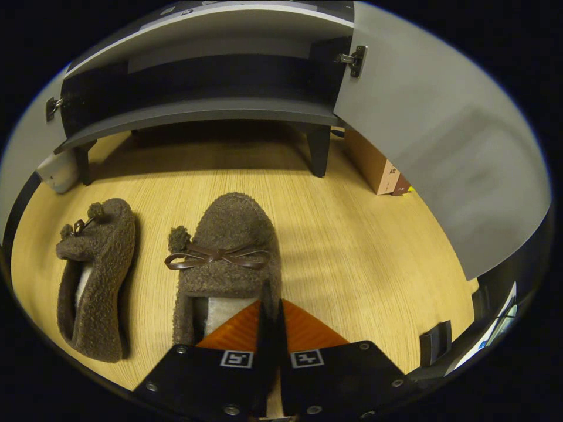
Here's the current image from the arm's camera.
Can you see the open shoe cabinet? (yes/no)
yes
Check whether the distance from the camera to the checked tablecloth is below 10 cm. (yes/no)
checked tablecloth not visible
Quick check: how far is the cardboard box seen at (373, 167) from the spot at (368, 197)?
6.9 cm
Based on this photo, what's the distance between the spot at (131, 194) and the spot at (147, 210)?
6.3 cm
